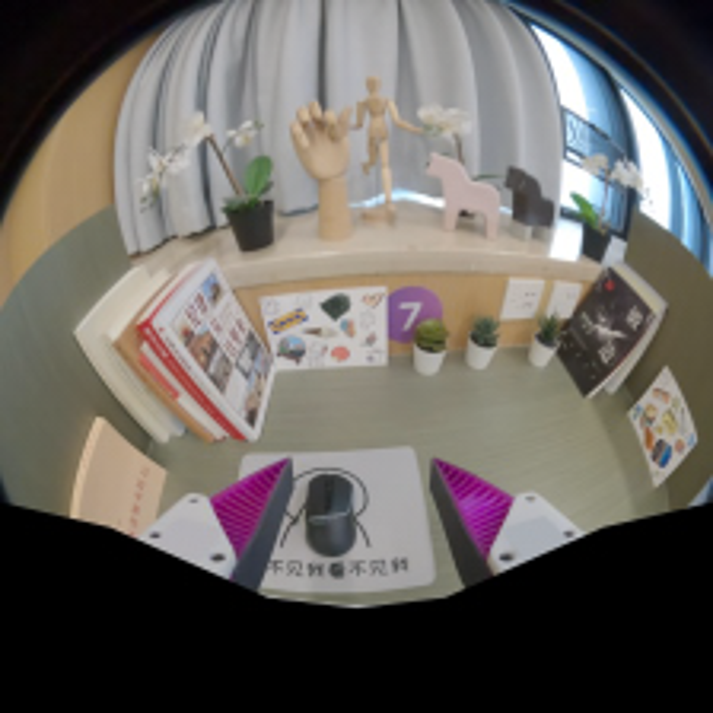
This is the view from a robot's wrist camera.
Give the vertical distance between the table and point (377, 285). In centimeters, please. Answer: Its height is 14.9 cm.
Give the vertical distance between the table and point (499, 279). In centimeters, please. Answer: Its height is 15.7 cm.
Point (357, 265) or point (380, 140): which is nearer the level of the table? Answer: Point (357, 265) is lower.
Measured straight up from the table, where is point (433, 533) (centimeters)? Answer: Its height is 0.0 cm.
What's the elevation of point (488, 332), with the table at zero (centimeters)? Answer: Its height is 7.6 cm.
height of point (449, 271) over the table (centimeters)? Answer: Its height is 17.1 cm.
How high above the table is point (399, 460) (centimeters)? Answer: It's 0.0 cm up.
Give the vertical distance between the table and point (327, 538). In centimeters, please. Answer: Its height is 3.5 cm.
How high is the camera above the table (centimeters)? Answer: It's 35.9 cm up.
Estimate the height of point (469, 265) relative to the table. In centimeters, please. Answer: It's 18.1 cm up.
